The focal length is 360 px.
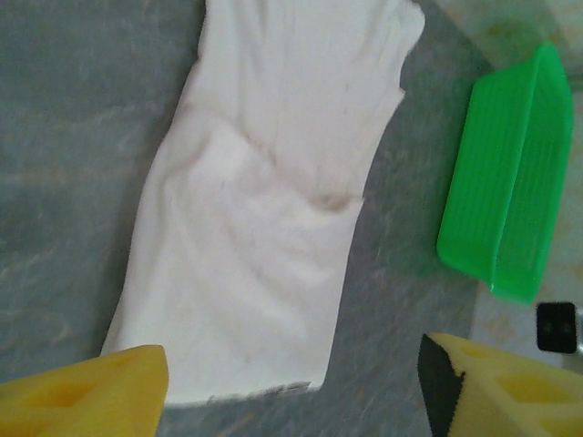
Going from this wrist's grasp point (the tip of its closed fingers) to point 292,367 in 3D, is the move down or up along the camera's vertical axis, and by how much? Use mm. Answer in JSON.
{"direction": "down", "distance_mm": 107}

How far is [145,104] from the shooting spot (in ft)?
0.80

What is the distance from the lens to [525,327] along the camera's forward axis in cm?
65.5

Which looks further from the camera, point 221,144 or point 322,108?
point 322,108

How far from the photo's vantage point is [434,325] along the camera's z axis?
0.59m

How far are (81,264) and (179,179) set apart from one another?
8.3 centimetres

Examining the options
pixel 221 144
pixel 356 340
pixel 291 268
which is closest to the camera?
pixel 221 144

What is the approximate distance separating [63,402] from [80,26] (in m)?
0.22

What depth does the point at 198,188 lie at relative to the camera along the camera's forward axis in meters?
0.25

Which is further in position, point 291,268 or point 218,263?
point 291,268

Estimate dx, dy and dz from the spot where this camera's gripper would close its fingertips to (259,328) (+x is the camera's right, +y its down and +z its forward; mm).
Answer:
(-25, 59, 215)

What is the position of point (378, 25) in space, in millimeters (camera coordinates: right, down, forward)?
(97, -205, 377)

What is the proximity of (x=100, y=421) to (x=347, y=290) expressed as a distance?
373 millimetres

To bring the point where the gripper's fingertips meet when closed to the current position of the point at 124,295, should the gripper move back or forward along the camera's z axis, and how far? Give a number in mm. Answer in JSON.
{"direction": "forward", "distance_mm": 136}

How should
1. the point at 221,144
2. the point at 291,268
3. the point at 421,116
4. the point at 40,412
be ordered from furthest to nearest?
the point at 421,116 > the point at 291,268 > the point at 221,144 > the point at 40,412

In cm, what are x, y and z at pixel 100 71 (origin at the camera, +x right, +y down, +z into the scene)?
(-11.7, -9.3, 22.3)

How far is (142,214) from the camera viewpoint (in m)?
0.23

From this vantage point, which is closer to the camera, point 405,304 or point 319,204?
point 319,204

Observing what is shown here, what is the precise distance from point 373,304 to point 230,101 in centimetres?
30.9

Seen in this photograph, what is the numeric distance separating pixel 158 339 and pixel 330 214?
18.8cm

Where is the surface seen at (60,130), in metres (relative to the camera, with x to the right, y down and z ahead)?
(-0.136, -0.053, 0.213)

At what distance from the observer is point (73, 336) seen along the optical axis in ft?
0.75

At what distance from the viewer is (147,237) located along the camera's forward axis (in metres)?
0.23

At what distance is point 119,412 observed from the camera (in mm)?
71

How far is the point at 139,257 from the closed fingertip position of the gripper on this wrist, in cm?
16.6

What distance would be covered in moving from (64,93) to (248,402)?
296mm

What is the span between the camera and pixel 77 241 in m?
0.23
